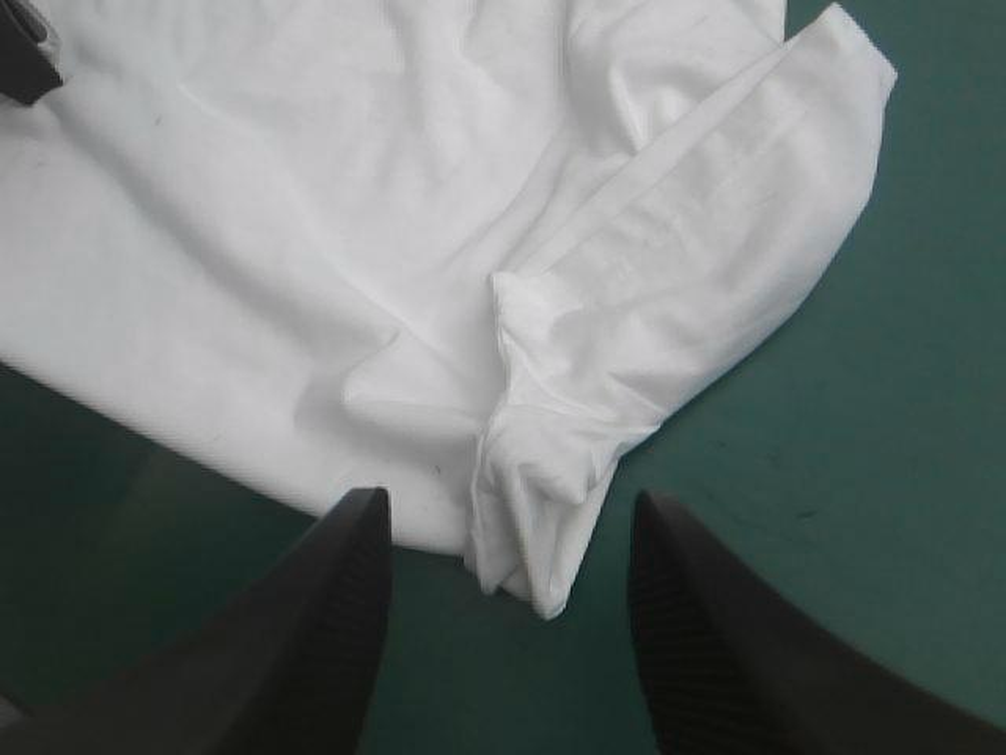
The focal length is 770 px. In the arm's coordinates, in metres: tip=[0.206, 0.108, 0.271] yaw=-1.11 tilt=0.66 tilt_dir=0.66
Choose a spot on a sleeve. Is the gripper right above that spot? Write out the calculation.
Sleeve: at (708, 236)
Spot straight below the gripper: (573, 559)
Gap right in the picture ≈ 0.056 m
Gap up in the picture ≈ 0.128 m
Picture right, in the arm's axes = (cos(yaw), sin(yaw)) = (cos(-1.11), sin(-1.11)) = (0.445, -0.896)
Picture up, in the arm's axes = (-sin(yaw), cos(yaw)) = (0.896, 0.445)
Move = gap right * picture right + gap up * picture up = 0.056 * (0.445, -0.896) + 0.128 * (0.896, 0.445) = (0.140, 0.007) m
New position = tip + move = (0.206, 0.108) + (0.140, 0.007) = (0.346, 0.115) m
Length of the move = sqrt(0.140^2 + 0.007^2) = 0.140 m
Lined up (within 0.02 m)? 0.140 >= 0.02, so no
